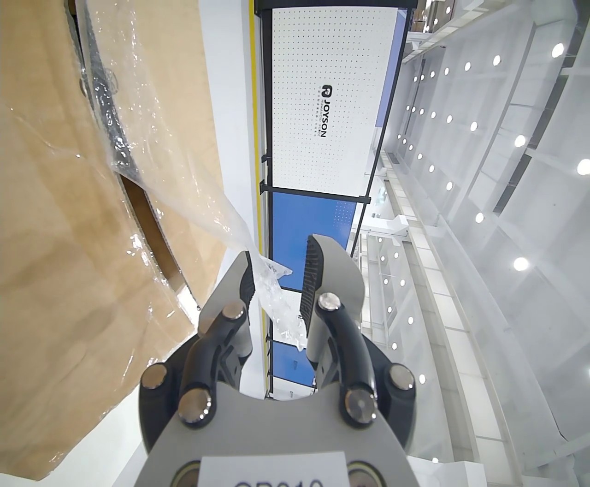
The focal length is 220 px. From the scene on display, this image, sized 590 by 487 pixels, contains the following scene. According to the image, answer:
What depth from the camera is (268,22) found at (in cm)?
167.5

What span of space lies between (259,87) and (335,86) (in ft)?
2.217

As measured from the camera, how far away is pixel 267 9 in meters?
1.626

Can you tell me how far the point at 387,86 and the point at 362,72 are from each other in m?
0.229

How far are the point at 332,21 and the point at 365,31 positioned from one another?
26.5cm

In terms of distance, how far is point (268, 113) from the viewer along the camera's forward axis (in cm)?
208.3

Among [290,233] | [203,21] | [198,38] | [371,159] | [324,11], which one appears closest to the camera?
[198,38]

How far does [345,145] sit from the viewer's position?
2.064 metres

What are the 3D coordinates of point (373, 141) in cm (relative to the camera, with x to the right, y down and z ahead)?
(76.6, -93.8, 198.2)

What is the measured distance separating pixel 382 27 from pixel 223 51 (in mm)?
1168

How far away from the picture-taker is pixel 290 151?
2.226m

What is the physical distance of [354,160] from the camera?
2116 millimetres

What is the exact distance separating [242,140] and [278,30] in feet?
3.047

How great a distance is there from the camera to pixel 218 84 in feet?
4.650

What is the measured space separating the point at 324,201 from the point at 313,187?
0.657ft

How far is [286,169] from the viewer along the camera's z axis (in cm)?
233.3

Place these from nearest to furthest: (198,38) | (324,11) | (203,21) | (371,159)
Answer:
(198,38) < (203,21) < (324,11) < (371,159)

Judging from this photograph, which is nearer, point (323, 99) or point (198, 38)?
point (198, 38)

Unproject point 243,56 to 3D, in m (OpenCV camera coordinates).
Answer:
(-0.336, -1.427, 1.608)

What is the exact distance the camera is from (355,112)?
1893mm

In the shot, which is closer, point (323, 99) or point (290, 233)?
point (323, 99)

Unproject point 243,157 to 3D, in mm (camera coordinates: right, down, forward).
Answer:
(-390, -766, 1940)

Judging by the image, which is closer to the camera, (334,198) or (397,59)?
(397,59)
